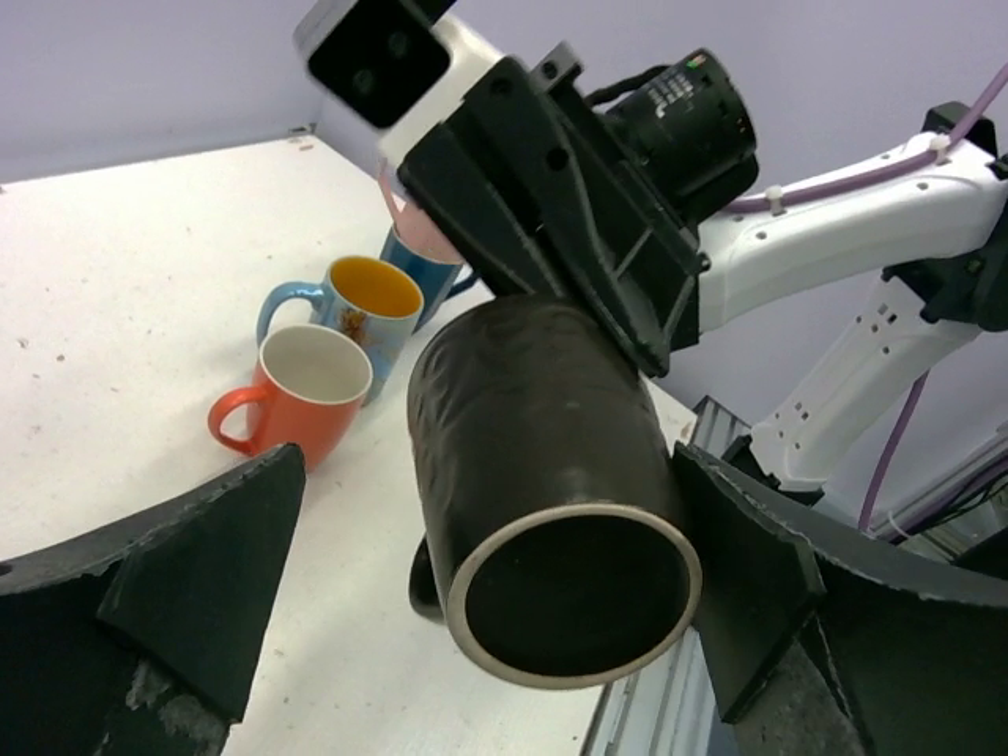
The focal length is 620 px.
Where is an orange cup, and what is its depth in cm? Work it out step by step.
Location: (309, 369)
Opposite edges: (256, 368), (343, 436)
Size in the image = √((343 - 256)² + (436 - 368)²) = 110 px
Real size ≈ 8.1 cm
Distance = focal length × real size / size in the image = 620 × 8.1 / 110 = 45.7 cm
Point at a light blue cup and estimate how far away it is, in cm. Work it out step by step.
Location: (375, 322)
Opposite edges: (289, 283), (403, 347)
Size in the image = √((403 - 289)² + (347 - 283)²) = 131 px
Real size ≈ 10.6 cm
Distance = focal length × real size / size in the image = 620 × 10.6 / 131 = 50.2 cm
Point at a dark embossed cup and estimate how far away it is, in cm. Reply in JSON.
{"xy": [558, 567], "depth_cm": 12.4}
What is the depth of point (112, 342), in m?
0.498
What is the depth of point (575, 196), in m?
0.185
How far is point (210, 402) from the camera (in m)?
0.502
